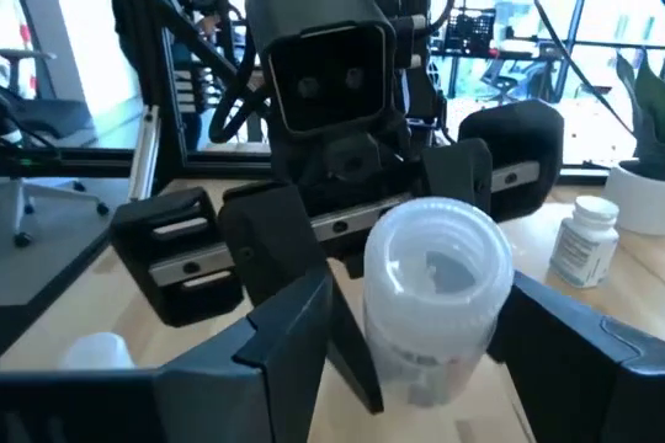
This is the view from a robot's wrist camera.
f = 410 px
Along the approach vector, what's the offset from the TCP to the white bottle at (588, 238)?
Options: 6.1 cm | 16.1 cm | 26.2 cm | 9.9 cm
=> 26.2 cm
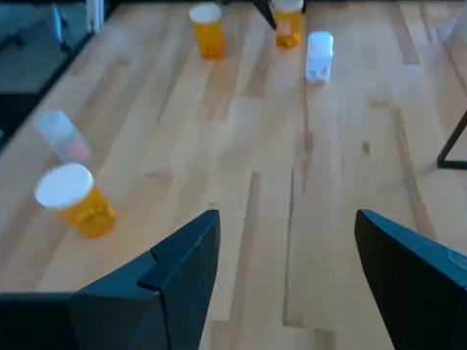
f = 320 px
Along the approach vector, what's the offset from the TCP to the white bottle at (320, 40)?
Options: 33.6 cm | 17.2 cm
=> 33.6 cm
